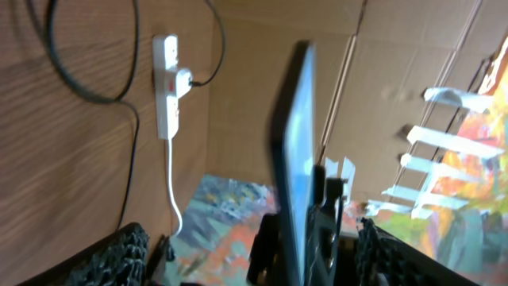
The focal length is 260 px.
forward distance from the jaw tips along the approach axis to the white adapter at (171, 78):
0.404 metres
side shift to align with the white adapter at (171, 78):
0.152 metres to the left
